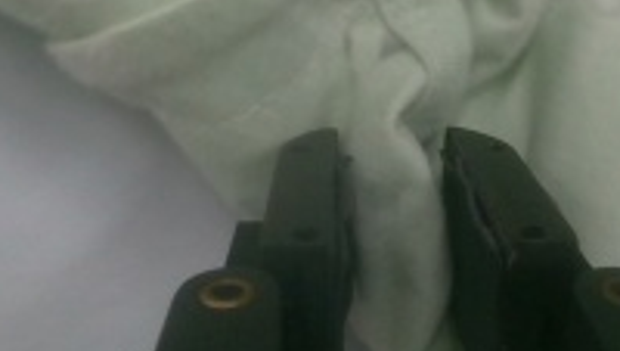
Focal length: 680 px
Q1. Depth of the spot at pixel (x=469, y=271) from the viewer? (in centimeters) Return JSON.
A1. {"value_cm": 7.9}

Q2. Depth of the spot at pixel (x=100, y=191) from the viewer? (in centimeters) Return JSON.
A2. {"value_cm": 11.5}

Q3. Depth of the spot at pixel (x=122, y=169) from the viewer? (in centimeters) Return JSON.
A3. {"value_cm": 11.7}

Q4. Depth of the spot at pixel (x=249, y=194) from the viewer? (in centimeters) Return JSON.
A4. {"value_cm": 9.6}

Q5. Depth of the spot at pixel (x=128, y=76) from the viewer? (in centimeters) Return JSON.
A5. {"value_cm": 8.8}

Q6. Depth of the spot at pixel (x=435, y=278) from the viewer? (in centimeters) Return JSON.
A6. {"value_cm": 8.8}

